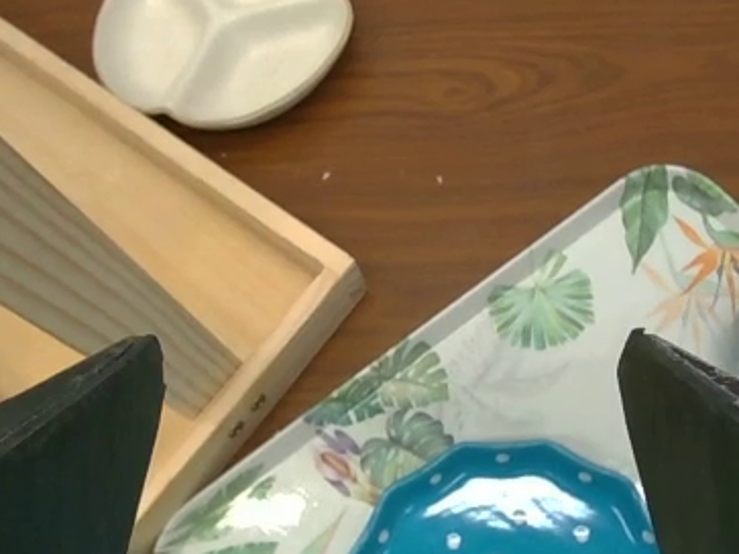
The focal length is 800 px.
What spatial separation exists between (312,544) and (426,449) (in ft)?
0.298

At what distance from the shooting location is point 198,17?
2.133 ft

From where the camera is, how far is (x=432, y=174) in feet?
1.934

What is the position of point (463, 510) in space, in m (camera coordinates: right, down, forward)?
(0.056, 0.138, 0.477)

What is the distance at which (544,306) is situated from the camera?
530 millimetres

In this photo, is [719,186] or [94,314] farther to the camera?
[719,186]

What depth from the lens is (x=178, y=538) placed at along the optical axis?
1.664 ft

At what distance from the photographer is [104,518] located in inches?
4.84

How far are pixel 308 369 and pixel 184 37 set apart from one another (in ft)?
0.987

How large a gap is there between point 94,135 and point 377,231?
9.81 inches

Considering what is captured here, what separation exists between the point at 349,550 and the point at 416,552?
4.4 centimetres

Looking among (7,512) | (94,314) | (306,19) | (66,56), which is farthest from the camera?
(66,56)

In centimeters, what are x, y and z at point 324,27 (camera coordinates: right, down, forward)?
(-3.5, -19.6, 62.5)

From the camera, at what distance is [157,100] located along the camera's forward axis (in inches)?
24.48

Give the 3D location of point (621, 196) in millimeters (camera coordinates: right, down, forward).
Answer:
(175, -56, 547)

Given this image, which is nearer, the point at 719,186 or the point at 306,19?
the point at 719,186

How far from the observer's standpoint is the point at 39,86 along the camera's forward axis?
676 mm

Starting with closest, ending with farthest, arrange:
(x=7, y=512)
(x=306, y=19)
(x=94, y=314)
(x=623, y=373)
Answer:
(x=7, y=512) → (x=623, y=373) → (x=94, y=314) → (x=306, y=19)

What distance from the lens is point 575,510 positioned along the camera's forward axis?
46.7 cm

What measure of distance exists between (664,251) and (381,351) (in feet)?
0.663

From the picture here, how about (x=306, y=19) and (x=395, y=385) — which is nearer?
(x=395, y=385)

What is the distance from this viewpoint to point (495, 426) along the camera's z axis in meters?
0.505

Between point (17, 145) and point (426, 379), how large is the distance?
0.390m
